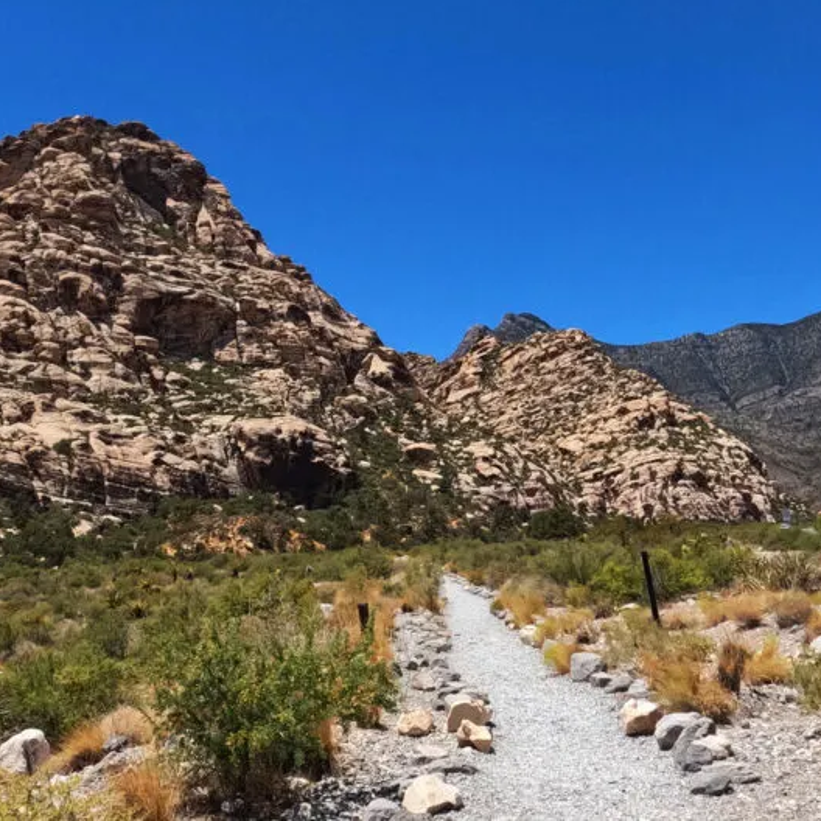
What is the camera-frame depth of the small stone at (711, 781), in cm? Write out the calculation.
Opposite edges: (688, 783), (733, 782)
Real size parallel to the image plane ≈ 35.3 cm
Apparent size = √((733 − 688)² + (783 − 782)²) = 45 px
Focal length ≈ 720 px
Distance = focal length × real size / apparent size = 720 × 35.3 / 45 = 564.8 cm
